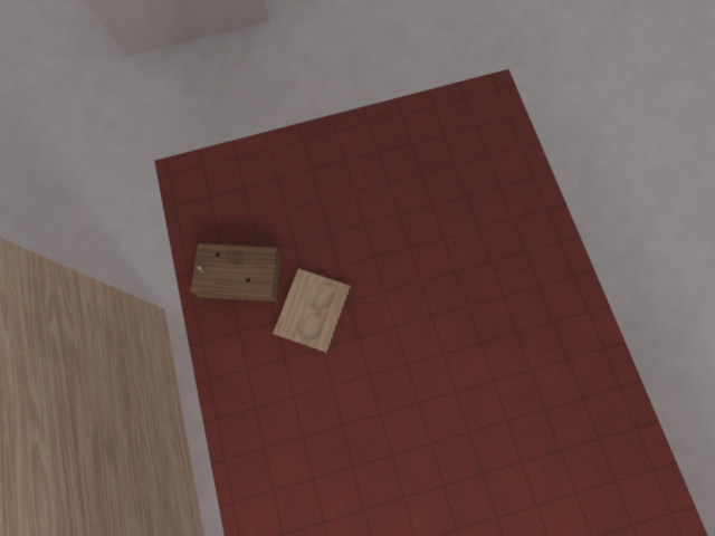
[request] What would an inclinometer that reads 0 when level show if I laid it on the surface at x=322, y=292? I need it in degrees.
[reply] 1°
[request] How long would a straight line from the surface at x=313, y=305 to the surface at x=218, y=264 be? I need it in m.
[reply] 0.141 m
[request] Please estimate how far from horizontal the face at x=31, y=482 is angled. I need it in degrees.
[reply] 90°
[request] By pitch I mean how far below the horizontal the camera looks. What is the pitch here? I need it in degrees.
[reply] 75°
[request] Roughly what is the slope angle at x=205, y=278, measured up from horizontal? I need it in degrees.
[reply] 0°
